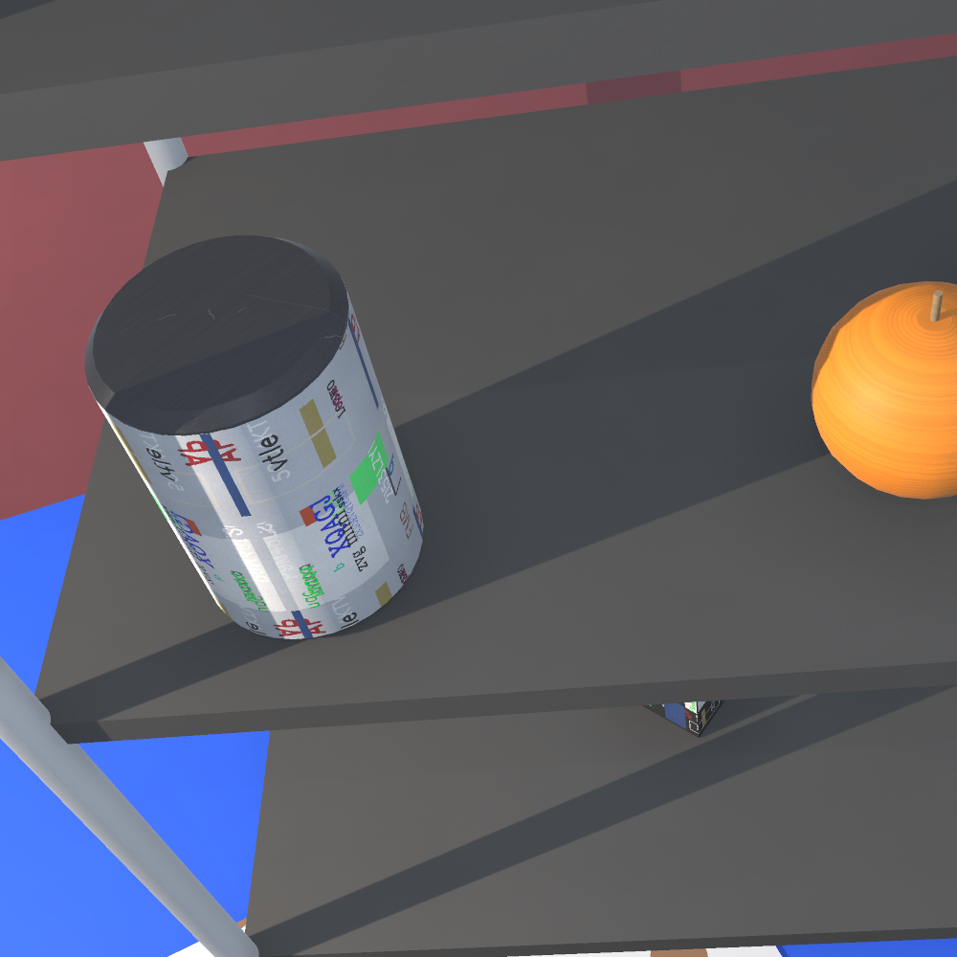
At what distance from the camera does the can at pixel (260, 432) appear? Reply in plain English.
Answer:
That's 13.2 in.
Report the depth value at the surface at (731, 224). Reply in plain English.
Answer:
Maybe 19.7 in.
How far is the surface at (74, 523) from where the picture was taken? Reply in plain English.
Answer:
That's 30.8 in.
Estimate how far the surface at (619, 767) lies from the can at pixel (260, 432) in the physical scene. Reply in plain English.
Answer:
Looks like 13.2 in.
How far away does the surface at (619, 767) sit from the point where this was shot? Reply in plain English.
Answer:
24.0 in from the camera.
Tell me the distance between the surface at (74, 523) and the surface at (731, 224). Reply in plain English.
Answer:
About 18.1 in.
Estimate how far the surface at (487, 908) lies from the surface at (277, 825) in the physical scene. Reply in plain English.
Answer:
Roughly 4.4 in in a straight line.
